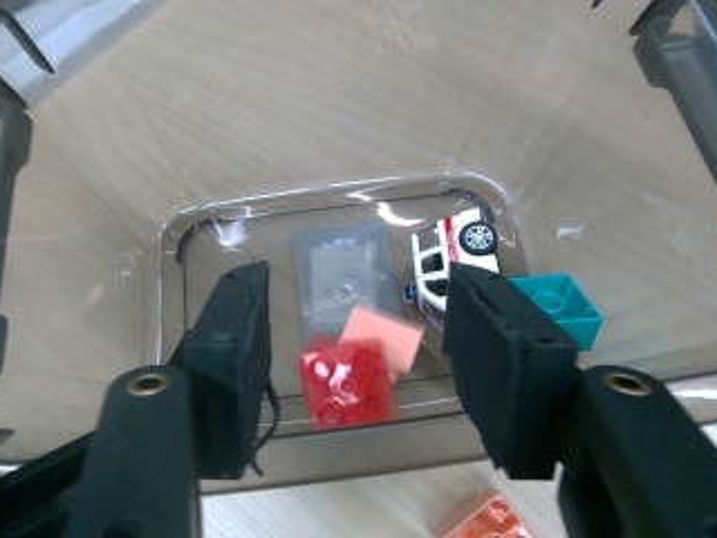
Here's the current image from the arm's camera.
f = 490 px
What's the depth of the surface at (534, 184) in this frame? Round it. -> 10in
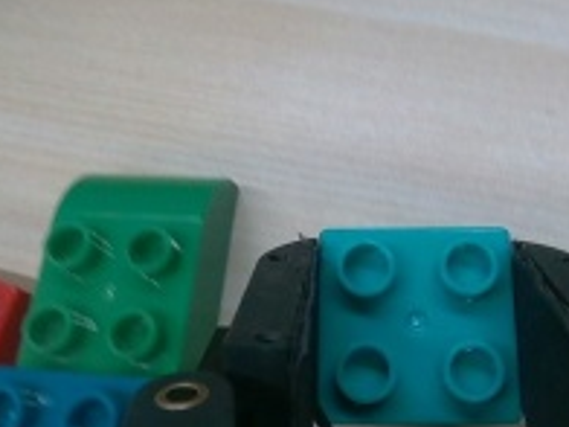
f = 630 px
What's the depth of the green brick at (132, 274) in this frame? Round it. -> 5in
